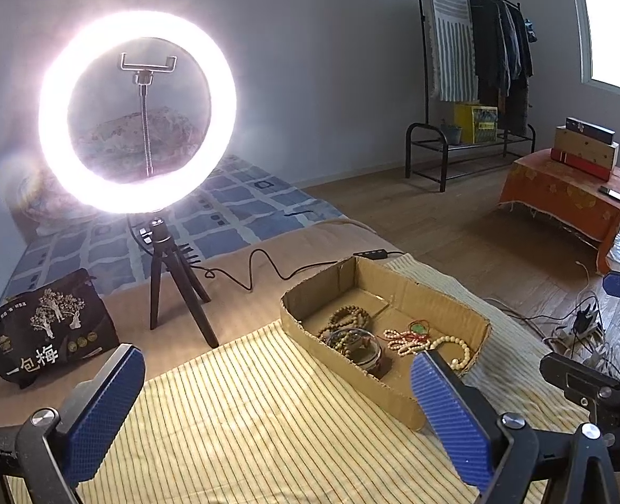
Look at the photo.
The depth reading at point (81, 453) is 5.4 cm.
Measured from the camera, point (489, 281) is 109.3 cm away.
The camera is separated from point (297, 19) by 152.2 cm.
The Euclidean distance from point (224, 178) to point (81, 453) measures 131.7 cm.
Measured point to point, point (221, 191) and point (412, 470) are 106.2 cm apart.
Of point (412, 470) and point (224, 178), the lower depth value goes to point (412, 470).
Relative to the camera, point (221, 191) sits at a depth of 113.8 cm.
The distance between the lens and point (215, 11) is 129.2 cm.
